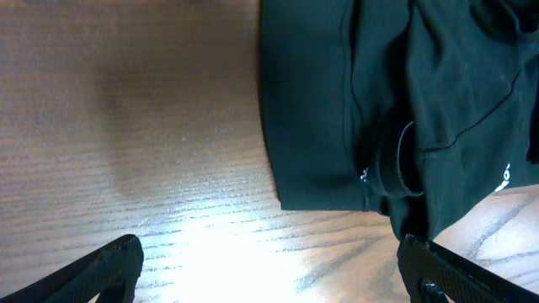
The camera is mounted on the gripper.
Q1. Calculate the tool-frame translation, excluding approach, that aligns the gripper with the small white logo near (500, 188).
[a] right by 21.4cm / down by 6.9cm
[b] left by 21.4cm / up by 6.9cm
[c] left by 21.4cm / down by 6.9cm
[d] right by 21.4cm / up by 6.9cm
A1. a

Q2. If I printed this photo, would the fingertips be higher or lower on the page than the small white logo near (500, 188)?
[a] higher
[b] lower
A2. b

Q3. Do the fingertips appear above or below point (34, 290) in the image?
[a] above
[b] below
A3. a

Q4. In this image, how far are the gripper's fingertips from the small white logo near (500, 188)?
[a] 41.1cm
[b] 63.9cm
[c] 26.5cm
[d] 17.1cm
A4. c

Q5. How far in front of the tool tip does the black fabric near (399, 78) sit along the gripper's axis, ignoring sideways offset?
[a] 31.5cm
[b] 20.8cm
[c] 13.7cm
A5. c

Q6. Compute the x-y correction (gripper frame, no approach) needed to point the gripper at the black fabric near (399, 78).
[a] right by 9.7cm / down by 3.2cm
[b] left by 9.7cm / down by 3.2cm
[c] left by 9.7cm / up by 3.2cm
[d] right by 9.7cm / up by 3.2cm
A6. d

